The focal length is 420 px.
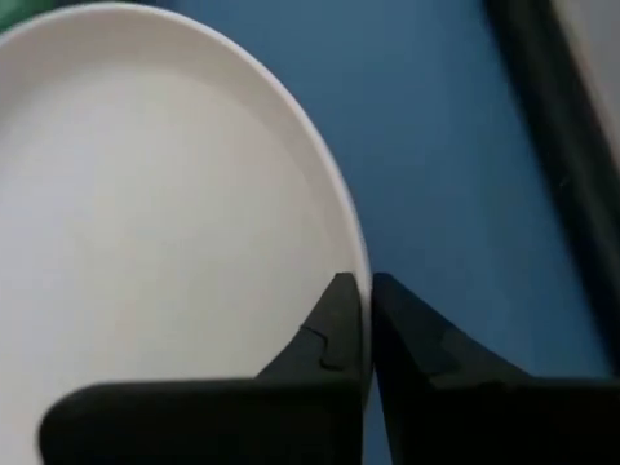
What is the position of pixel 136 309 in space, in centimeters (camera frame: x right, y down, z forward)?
(-5.9, 2.6, 14.3)

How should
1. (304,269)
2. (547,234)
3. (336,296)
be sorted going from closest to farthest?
(336,296)
(304,269)
(547,234)

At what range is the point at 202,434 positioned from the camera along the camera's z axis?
35 mm

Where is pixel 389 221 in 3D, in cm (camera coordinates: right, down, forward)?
(3.3, -0.5, 17.5)

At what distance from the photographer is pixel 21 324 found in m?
0.152

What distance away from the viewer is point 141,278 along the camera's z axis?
0.143 metres

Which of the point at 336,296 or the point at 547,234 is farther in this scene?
the point at 547,234

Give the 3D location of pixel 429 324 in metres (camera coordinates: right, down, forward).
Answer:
(0.022, 0.017, 0.075)

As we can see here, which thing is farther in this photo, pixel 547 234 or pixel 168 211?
pixel 547 234

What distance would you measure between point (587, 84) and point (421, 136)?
0.074 m

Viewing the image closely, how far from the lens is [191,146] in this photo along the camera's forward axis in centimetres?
13.6

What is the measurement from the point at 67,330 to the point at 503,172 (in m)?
0.181

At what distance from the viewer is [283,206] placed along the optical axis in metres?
0.125

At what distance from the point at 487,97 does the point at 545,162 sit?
38mm

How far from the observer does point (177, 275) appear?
13.9cm

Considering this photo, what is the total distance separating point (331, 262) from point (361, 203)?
6.4 centimetres

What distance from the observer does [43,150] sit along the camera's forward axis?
0.153 metres

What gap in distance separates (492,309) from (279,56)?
0.144m

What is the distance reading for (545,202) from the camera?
0.567 ft

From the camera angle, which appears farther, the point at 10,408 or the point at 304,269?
the point at 10,408

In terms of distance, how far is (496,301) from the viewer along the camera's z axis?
16.7cm

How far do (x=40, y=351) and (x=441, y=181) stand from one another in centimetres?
16.7

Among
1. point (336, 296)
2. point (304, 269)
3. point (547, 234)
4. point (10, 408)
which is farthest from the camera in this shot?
point (547, 234)
